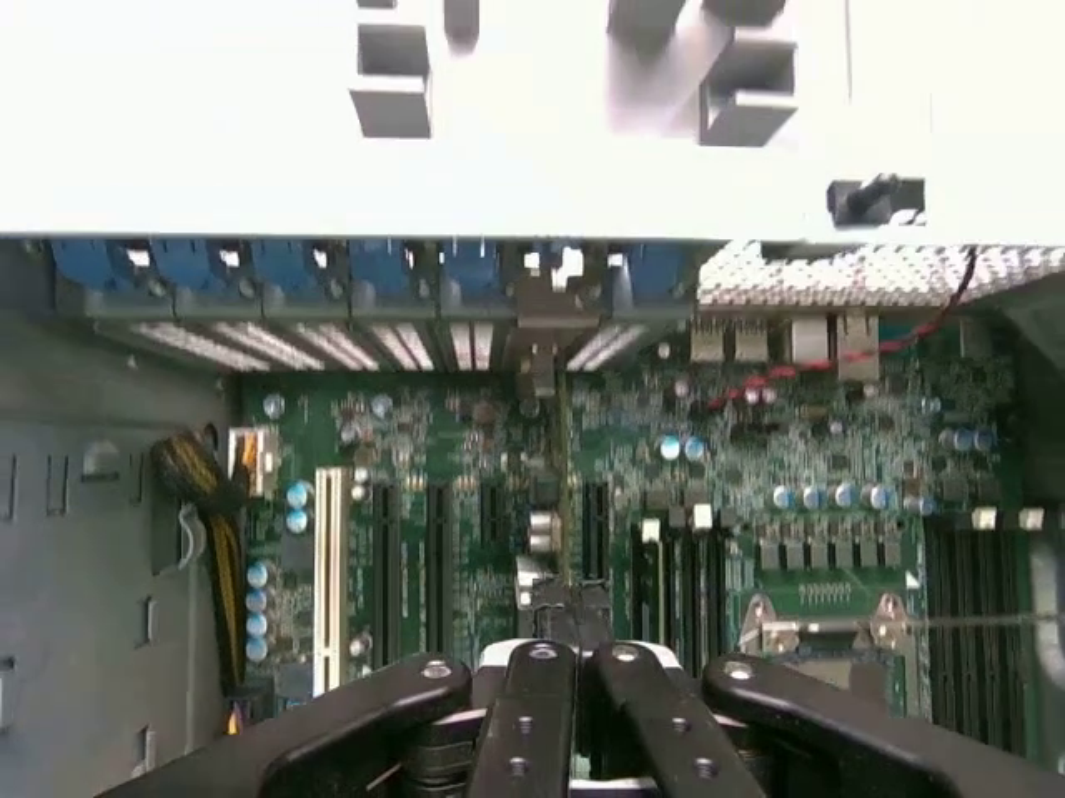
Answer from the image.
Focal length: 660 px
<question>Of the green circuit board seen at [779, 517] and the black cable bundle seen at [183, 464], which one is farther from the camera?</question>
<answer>green circuit board</answer>
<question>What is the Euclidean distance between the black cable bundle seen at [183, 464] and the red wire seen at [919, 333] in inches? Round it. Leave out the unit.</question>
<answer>11</answer>
